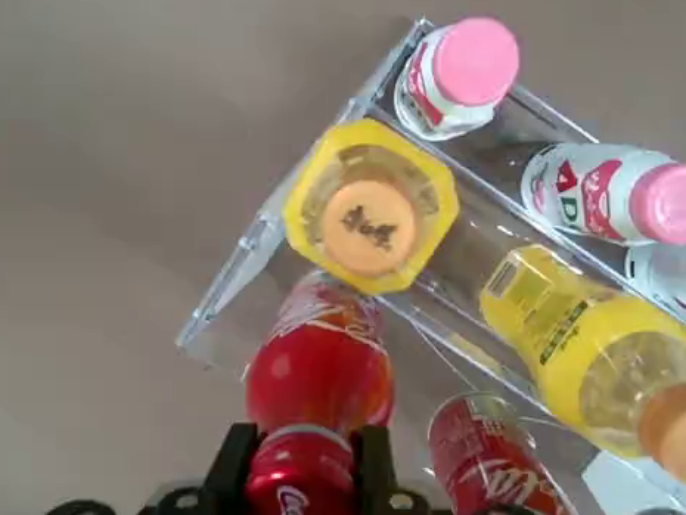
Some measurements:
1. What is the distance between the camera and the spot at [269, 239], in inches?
10.8 in
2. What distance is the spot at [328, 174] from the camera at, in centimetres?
19.9 cm
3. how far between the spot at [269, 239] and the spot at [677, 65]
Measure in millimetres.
371 mm
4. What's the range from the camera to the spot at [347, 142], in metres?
0.210 m
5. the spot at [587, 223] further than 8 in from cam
yep
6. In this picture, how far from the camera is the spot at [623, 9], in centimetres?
44.2 cm
